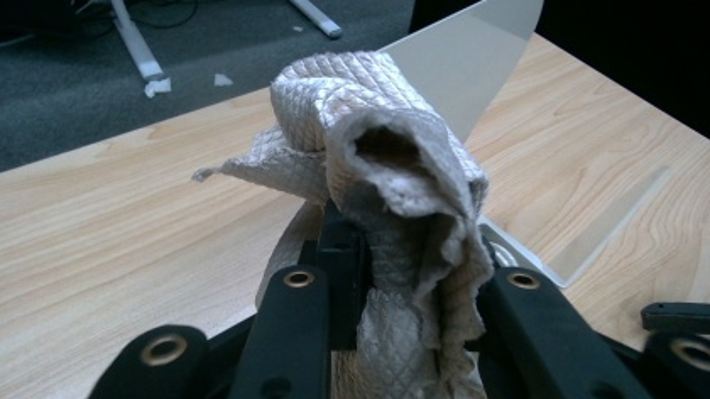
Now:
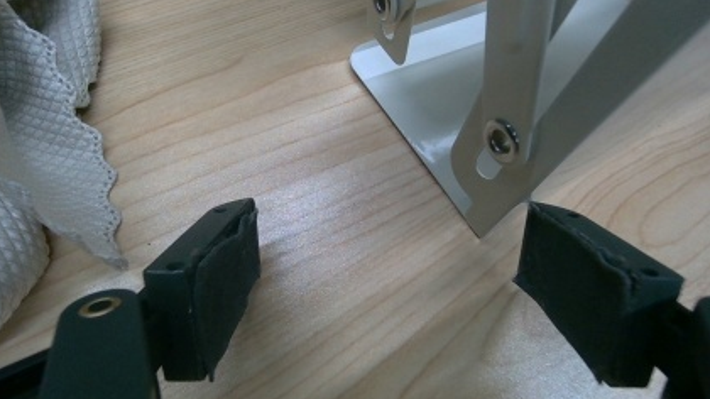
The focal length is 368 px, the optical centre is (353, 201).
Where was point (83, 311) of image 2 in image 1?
on the gripper
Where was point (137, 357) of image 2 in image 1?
on the gripper
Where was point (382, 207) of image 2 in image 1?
out of view
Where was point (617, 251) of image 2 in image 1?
on the gripper
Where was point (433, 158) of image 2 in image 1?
out of view
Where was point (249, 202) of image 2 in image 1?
on the gripper
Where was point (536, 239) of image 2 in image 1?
on the gripper
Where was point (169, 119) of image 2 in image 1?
out of view
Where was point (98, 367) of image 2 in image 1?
on the gripper
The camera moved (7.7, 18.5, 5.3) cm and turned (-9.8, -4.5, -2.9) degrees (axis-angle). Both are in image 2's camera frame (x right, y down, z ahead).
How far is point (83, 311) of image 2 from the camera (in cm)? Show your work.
In image 1: it moves with the camera, so can't triangulate
Depth ≈ 5.9 cm
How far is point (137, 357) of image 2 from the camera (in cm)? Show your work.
In image 1: it moves with the camera, so can't triangulate
Depth ≈ 5.0 cm
